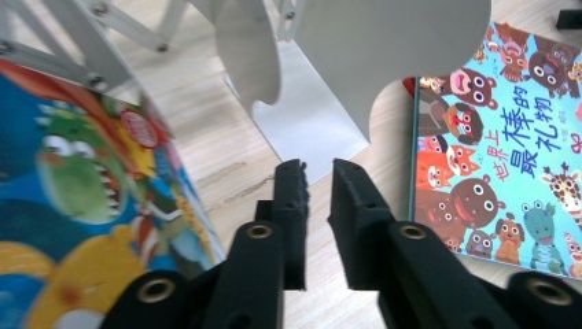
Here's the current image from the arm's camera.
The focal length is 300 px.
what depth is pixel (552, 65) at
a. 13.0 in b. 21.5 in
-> a
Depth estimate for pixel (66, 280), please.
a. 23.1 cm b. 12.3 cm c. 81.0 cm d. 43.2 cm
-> b
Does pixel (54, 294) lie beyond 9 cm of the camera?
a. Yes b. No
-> a
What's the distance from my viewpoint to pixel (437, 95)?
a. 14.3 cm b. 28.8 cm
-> b
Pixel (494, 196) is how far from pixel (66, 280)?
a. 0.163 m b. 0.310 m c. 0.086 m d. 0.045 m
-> b
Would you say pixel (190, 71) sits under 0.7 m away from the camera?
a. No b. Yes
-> b
